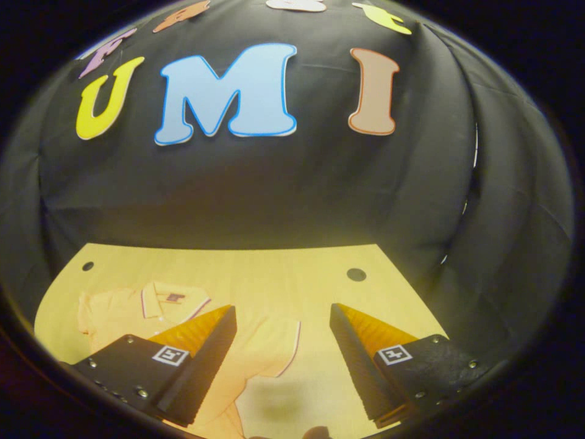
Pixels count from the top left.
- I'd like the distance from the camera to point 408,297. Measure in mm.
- Roughly 361 millimetres from the viewpoint.
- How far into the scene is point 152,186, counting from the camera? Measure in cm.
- 41.7 centimetres from the camera.
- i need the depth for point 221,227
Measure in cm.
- 50.4 centimetres from the camera.
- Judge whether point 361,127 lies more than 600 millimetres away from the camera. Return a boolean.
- False
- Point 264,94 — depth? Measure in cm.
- Point 264,94 sits about 34.3 centimetres away.
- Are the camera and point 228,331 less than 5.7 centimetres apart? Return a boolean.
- False
